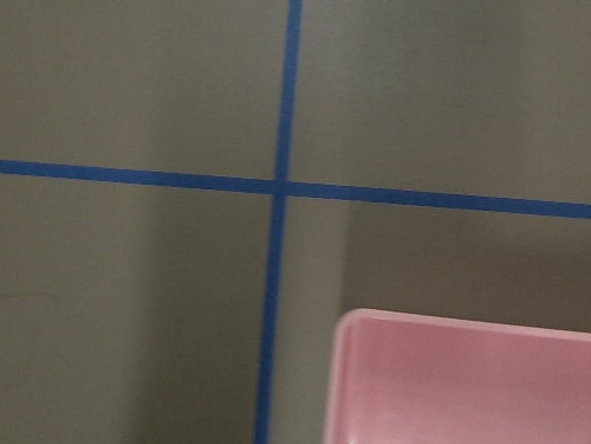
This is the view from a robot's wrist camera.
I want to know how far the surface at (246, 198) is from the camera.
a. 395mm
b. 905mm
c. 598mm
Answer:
a
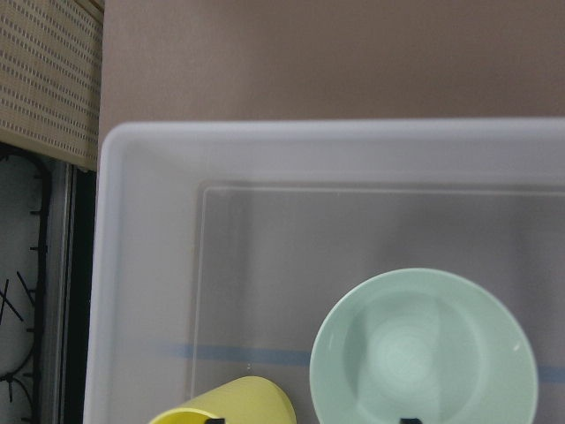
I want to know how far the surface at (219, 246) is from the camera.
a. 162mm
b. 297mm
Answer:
b
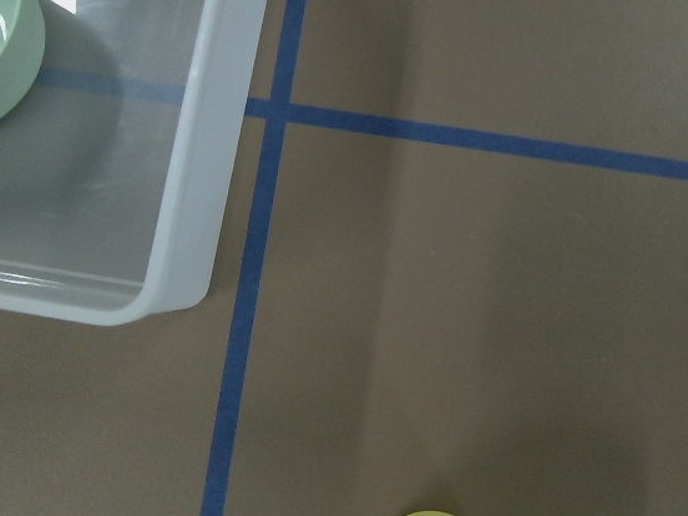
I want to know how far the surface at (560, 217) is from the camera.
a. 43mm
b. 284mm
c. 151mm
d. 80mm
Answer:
b
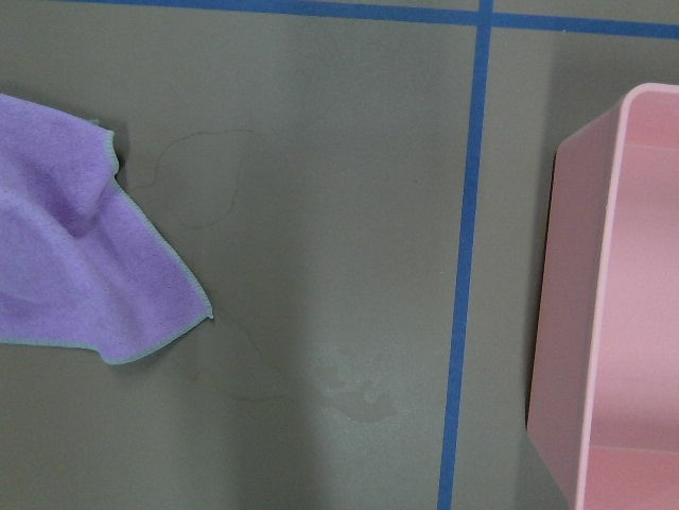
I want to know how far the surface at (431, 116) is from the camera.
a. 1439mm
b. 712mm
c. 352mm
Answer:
c
